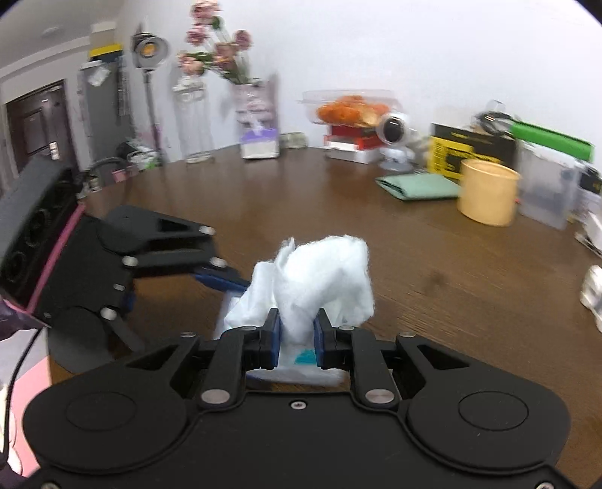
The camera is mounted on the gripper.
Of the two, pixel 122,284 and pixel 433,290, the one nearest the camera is pixel 122,284.
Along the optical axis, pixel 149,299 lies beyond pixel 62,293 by 13.8 centimeters.
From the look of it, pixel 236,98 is 92.8 centimeters from the camera.
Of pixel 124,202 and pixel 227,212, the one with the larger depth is pixel 124,202.
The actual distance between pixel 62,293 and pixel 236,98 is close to 99.6 centimeters.
